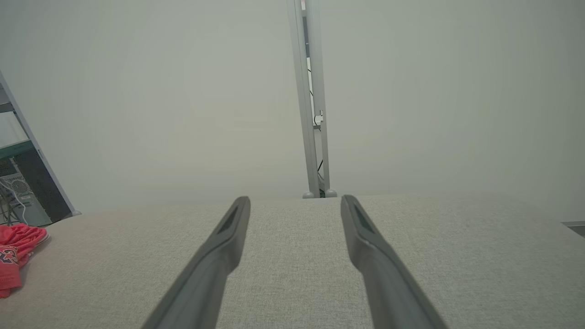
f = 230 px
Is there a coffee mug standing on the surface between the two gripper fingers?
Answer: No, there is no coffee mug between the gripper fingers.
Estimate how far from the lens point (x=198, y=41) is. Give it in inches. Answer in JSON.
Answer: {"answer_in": 23.7}
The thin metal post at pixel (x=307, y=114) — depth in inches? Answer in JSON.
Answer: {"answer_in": 25.8}
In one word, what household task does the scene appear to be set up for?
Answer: Laundry
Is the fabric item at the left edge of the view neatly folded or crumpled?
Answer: The fabric item is crumpled.
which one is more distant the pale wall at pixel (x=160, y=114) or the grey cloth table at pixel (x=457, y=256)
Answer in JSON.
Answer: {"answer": "pale wall"}
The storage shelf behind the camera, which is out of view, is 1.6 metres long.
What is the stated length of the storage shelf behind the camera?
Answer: 1.6 metres
